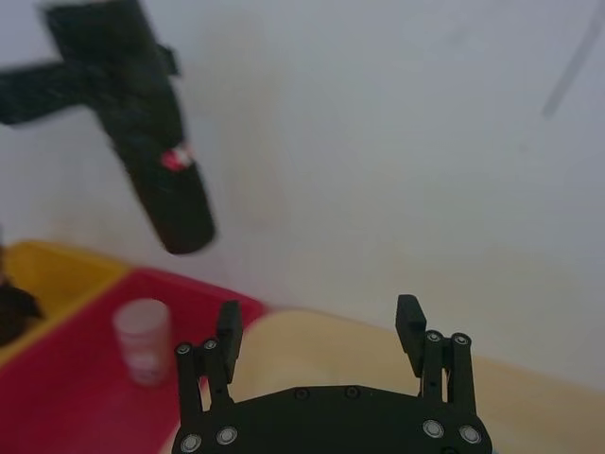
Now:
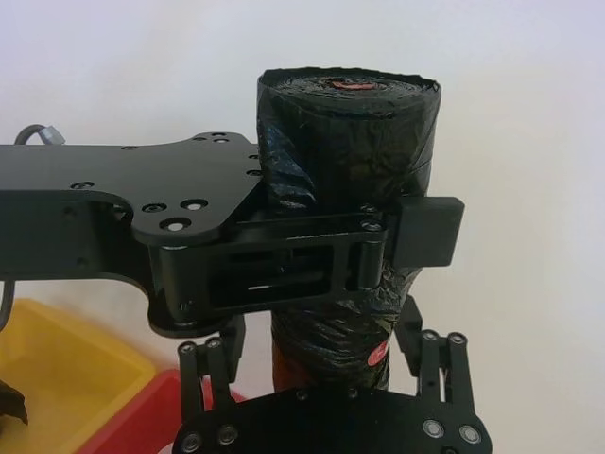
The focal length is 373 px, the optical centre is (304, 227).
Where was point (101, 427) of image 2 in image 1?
[87, 302]
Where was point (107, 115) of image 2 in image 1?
hidden
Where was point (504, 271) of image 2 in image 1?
[322, 131]
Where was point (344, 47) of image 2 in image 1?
out of view
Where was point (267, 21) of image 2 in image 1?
out of view
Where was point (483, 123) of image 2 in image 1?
[276, 24]
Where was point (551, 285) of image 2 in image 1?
[352, 133]
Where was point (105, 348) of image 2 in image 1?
[89, 261]
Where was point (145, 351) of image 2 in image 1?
[121, 262]
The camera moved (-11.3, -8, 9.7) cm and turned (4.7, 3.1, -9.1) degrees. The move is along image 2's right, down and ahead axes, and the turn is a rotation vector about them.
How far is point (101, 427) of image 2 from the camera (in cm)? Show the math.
Match in image 1: (87, 302)
Lens distortion: small
Without the rotation = (87, 302) rotated by (-4.7, -3.1, 9.1) degrees = (43, 298)
Shift in y = 298 − 427 = -129 px
Pixels from centre = 298 − 227 = 71 px
Depth = (focal length × move down − pixels from centre × move ahead) ÷ shift = (373 × (-8) − 71 × 9.7) ÷ (-129) = (-2984 − 688.7) ÷ (-129) = -3672.7 ÷ (-129) = 28.5 cm
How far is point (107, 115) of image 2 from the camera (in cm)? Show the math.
Match in image 1: hidden, so can't triangulate
Depth ≈ 30.6 cm
